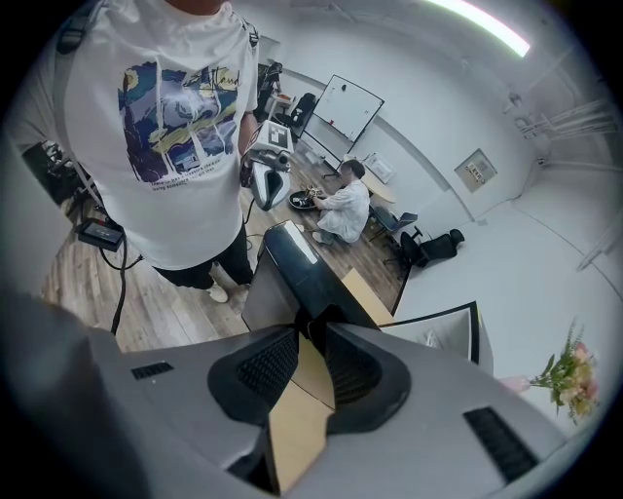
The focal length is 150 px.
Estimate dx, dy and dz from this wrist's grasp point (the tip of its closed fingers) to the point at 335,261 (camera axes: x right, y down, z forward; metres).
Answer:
(0.283, 0.080, 1.697)

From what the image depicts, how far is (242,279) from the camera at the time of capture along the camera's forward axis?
0.999m

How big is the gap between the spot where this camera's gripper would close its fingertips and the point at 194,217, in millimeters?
350

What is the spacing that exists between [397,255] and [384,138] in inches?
82.78

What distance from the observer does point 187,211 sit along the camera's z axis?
26.1 cm

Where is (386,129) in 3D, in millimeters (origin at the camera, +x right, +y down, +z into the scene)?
(1231, -2028, 1894)

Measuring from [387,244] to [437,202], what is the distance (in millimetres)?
1139

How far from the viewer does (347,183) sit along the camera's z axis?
4.818 feet

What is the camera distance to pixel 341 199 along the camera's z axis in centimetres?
139.7

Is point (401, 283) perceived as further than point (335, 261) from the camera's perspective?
Yes

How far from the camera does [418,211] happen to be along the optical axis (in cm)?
222.2

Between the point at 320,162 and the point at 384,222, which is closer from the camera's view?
the point at 384,222

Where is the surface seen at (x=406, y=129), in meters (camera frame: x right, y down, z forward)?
(1.479, -1.930, 1.709)

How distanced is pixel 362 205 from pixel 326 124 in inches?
89.32

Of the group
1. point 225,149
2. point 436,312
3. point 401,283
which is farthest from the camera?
point 401,283

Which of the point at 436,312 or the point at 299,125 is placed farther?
the point at 299,125

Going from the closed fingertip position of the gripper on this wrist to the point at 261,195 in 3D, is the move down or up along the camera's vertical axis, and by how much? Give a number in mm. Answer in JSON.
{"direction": "up", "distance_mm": 158}

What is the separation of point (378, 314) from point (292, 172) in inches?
94.65

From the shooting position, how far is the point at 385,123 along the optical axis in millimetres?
1850

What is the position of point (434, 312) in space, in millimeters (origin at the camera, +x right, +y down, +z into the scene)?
(1291, 653, 1240)

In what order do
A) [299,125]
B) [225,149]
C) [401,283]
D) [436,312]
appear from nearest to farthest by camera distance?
[225,149] < [436,312] < [401,283] < [299,125]

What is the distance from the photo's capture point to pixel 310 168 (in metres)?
2.663

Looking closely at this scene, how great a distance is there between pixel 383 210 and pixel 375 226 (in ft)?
1.222

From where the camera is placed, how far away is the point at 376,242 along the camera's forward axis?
8.067ft

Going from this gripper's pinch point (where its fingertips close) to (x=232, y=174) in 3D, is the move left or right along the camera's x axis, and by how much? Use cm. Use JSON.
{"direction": "left", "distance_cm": 19.3}

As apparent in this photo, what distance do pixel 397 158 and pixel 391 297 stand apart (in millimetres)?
2264

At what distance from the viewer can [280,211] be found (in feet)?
5.844
